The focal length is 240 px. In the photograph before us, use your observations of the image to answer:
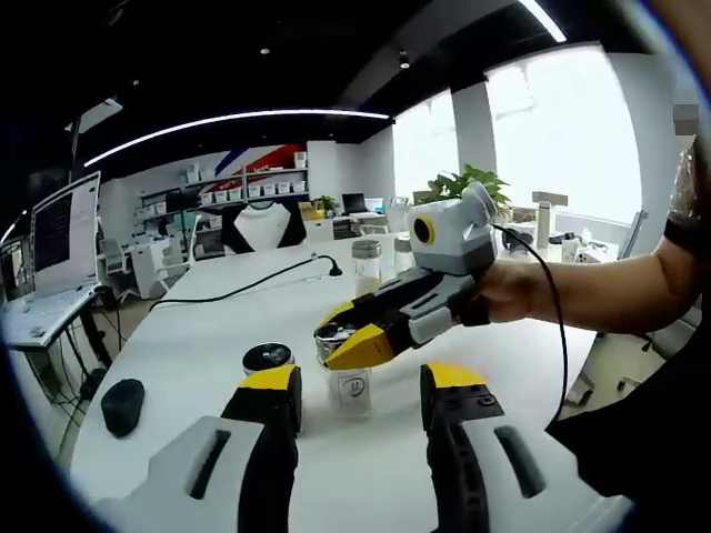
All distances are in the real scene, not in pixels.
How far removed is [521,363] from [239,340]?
16.62 inches

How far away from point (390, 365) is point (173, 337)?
39.1 centimetres

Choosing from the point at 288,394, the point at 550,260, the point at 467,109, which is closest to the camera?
the point at 288,394

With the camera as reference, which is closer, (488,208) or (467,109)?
(488,208)

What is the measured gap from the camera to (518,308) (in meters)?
0.197

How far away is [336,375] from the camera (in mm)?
174

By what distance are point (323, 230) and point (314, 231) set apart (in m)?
0.117

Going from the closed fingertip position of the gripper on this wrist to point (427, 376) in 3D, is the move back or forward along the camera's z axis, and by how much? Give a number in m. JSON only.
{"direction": "back", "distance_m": 0.026}

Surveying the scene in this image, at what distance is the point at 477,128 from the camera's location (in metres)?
2.289

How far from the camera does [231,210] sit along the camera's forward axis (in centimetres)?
111.2

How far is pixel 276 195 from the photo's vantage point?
4629mm

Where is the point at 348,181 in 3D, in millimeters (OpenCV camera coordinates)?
(-349, -1969, 5303)

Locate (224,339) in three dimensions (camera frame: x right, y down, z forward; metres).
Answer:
(-0.233, 0.126, 0.331)

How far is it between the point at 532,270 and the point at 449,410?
190 mm

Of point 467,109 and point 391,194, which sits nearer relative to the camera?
point 467,109

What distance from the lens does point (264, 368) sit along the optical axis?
148 millimetres

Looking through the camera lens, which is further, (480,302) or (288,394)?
(480,302)

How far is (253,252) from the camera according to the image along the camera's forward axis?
1064mm

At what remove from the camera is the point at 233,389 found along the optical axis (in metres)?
0.224

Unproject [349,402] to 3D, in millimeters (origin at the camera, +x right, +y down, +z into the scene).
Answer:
(-12, 122, 180)

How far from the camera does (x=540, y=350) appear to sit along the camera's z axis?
24.7cm

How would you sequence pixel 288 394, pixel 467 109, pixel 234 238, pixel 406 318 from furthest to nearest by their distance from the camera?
1. pixel 467 109
2. pixel 234 238
3. pixel 406 318
4. pixel 288 394

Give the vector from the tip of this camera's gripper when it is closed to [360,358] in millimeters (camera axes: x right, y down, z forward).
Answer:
(1, 16, 32)

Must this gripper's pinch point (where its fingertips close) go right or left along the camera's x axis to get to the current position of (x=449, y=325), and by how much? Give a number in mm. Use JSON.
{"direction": "right", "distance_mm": 68}

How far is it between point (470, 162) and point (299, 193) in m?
3.605

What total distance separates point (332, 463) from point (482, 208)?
0.814ft

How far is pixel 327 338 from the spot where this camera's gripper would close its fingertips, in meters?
0.058
